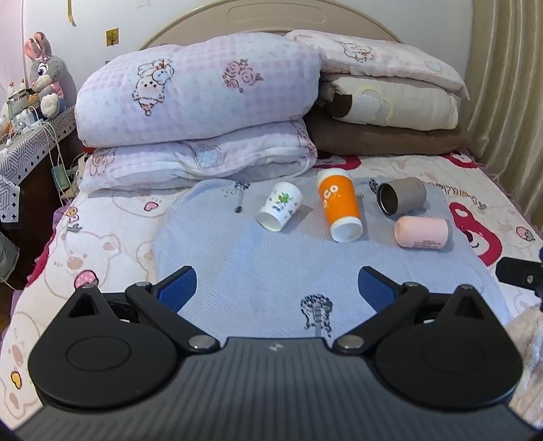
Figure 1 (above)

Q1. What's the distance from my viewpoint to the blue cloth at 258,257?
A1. approx. 17.0 inches

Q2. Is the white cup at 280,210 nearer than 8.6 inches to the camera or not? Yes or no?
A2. no

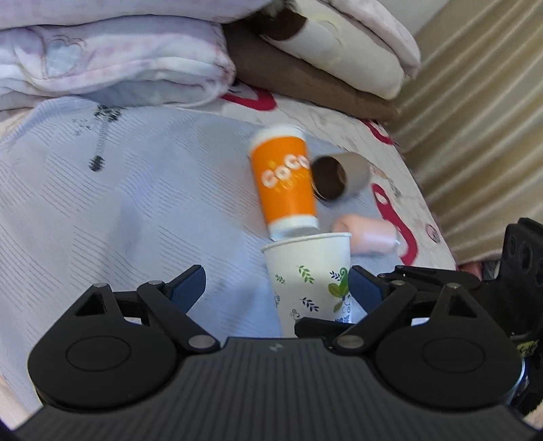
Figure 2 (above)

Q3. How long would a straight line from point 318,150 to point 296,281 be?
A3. approx. 14.3 inches

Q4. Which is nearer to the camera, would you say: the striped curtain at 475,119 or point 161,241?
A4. point 161,241

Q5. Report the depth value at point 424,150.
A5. approx. 39.9 inches

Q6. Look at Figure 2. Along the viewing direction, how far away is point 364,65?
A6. approx. 20.8 inches

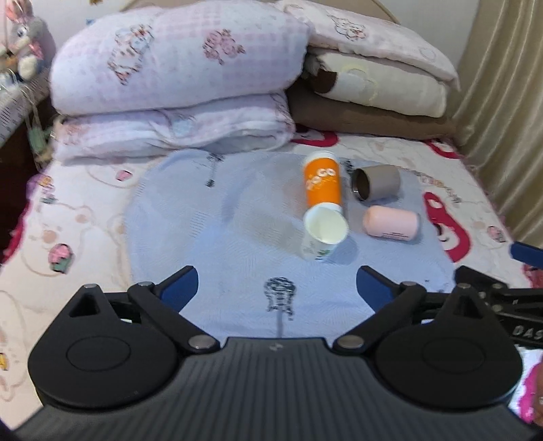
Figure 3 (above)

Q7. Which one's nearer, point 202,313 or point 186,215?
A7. point 202,313

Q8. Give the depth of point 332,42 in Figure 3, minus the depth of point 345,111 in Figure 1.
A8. -4.0 inches

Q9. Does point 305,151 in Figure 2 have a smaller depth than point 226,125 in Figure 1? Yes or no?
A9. yes

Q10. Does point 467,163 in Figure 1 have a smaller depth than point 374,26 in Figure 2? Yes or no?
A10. no

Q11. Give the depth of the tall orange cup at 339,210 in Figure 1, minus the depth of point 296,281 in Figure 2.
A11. 11.3 inches

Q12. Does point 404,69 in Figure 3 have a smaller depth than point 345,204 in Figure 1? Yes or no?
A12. no

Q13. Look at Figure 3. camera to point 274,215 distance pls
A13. approx. 19.0 inches

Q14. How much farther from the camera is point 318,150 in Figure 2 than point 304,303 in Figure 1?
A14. 4.3 inches

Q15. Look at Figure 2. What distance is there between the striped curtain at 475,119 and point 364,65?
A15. approx. 26.6 inches

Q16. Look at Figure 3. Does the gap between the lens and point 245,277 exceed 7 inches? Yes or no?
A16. yes

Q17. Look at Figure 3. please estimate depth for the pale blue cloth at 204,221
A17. approx. 17.7 inches

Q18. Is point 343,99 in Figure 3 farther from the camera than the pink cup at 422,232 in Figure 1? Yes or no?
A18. yes

